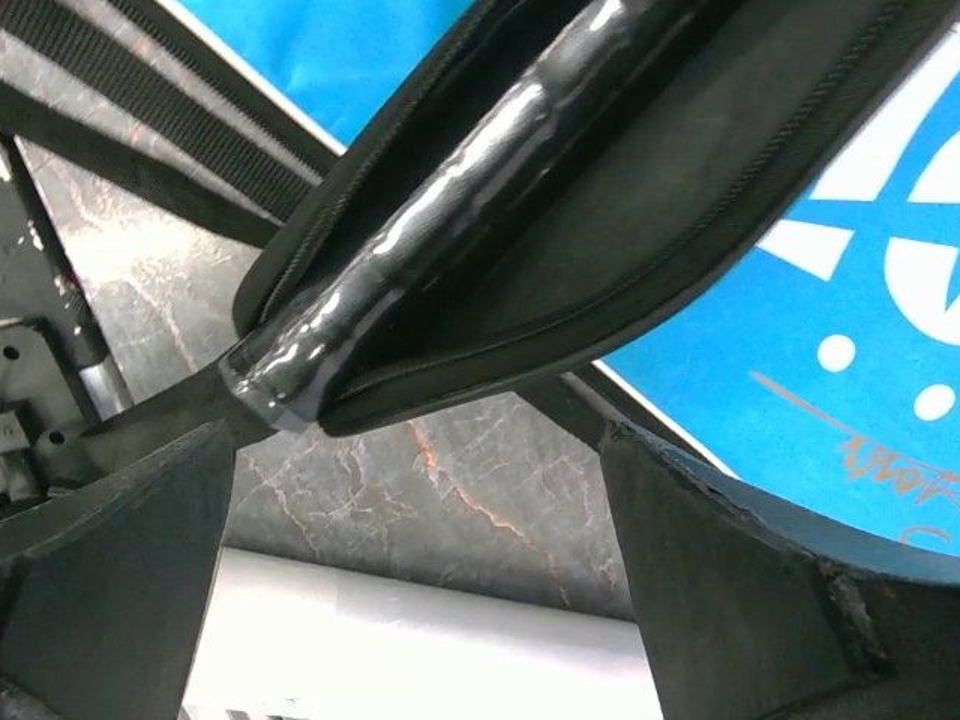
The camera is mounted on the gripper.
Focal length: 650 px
Operator: If every pixel's y were replaced by height minus y, which side would the black cover located at x=659, y=198 land on, right or left? Format: JSON
Robot: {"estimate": "right"}
Operator: Would nudging the camera rightward bring the black cover located at x=659, y=198 closer to the middle of the view? Format: JSON
Robot: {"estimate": "yes"}
